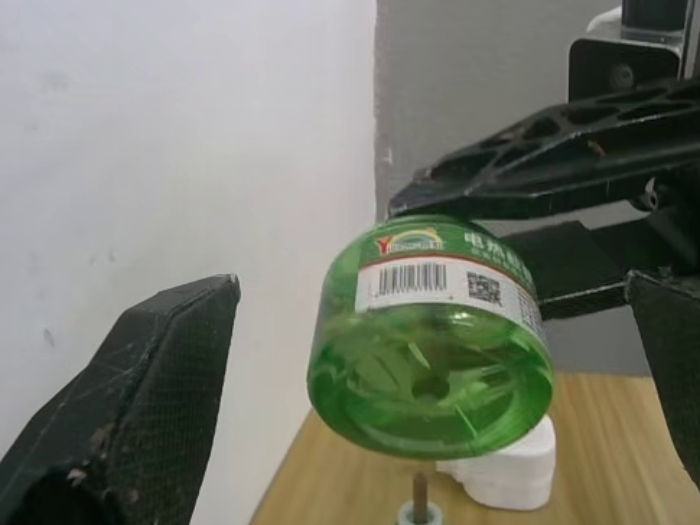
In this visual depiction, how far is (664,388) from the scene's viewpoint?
0.087m

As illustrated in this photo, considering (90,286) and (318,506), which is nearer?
(90,286)

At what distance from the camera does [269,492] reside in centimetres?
36.0

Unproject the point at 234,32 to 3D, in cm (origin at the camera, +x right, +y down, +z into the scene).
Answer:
(-5.8, -11.5, 28.3)

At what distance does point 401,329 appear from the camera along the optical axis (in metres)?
0.094

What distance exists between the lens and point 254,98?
1.018 feet

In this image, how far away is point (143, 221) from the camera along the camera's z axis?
220 mm

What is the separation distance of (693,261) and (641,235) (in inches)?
0.57

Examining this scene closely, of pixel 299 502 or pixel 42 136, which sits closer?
pixel 42 136

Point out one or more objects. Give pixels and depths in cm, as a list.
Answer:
- mosquito repellent heater [513,465]: 33.8 cm

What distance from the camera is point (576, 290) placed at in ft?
0.410

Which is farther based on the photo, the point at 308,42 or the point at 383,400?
the point at 308,42

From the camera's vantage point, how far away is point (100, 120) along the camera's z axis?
0.193 meters

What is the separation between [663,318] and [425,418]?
0.149 feet

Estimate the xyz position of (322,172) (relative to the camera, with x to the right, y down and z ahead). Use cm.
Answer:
(-2.1, -7.0, 43.7)

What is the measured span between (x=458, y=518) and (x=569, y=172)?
0.284m

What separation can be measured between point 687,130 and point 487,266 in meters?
0.054

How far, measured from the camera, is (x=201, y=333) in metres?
0.088
